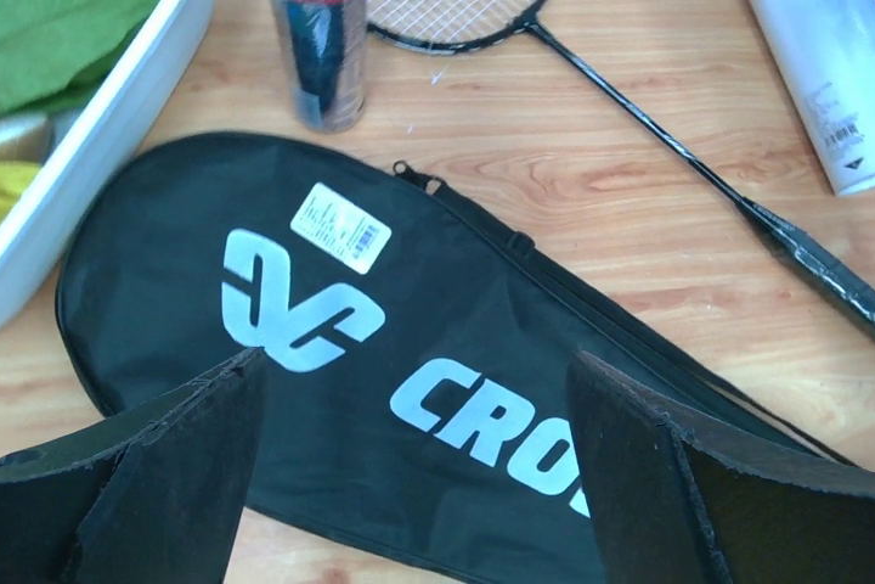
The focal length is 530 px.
how far sideways is the bag at x=255, y=243 from the tool tip
I need it in millimeters. Use a full sentence. Answer: For the fingers to line up with the bag at x=255, y=243, the hand should shift 106 mm left.
What's the z-distance of the white tube from the camera, in millimeters? Use a full sentence. Answer: In camera coordinates, the white tube has a depth of 375 mm.
How far forward, along the gripper's axis, is the bag at x=255, y=243 from the tips of the jaws, in millimeters? Use a full sentence. Answer: Depth-wise, along the approach, the bag at x=255, y=243 lies in front of the fingers by 159 mm.
what's the side-to-side gap from the fingers to the white tube
I need it in millimeters. Use a full sentence. Answer: For the fingers to line up with the white tube, the hand should shift 302 mm right.
